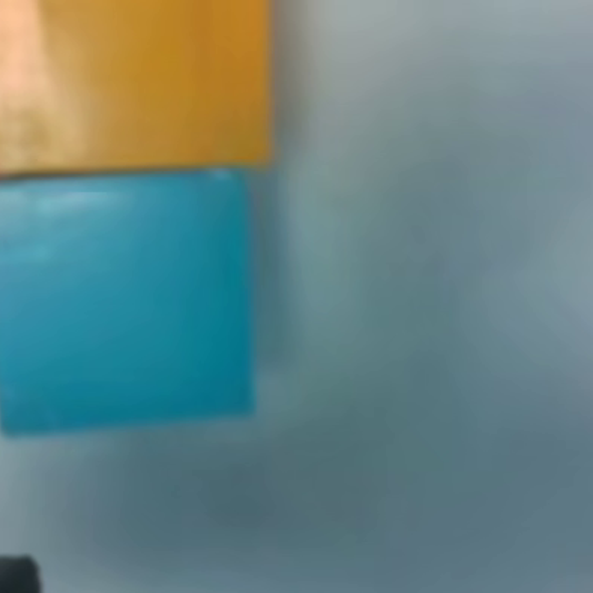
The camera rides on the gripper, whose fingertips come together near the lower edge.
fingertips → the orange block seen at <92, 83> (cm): 7.8
